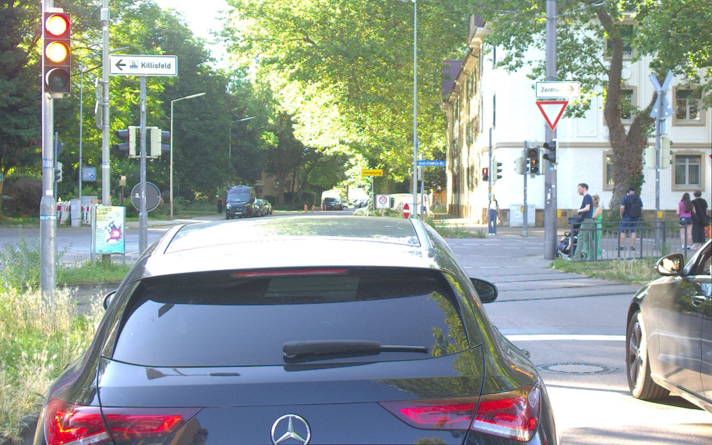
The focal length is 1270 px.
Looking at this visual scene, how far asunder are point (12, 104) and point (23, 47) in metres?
5.90

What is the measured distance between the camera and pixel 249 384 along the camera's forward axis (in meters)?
3.74

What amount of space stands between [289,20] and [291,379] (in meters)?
63.1

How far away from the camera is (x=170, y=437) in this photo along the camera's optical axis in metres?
3.61

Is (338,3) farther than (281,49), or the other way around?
(281,49)

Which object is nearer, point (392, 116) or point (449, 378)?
point (449, 378)

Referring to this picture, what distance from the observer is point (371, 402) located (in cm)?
368

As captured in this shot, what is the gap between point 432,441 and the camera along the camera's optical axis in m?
3.65

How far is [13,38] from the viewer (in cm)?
6166

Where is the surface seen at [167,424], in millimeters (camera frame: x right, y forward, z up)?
(-535, 3655, -590)

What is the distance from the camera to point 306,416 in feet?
11.9

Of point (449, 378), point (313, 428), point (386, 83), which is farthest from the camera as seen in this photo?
point (386, 83)

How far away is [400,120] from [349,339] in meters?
62.4

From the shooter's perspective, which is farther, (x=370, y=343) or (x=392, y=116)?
(x=392, y=116)

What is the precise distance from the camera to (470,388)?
3788 mm

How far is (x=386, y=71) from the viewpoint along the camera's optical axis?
6171 centimetres

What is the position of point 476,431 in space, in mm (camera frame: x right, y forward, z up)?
(364, 3766, -630)

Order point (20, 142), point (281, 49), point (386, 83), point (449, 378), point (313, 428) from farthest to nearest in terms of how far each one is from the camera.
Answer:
point (281, 49) → point (386, 83) → point (20, 142) → point (449, 378) → point (313, 428)

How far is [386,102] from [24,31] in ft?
60.0

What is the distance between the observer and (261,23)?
229 feet

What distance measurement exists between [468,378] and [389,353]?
0.86 feet

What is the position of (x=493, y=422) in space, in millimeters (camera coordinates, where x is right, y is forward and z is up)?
(409, 3714, -594)

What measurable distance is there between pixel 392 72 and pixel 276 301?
193ft
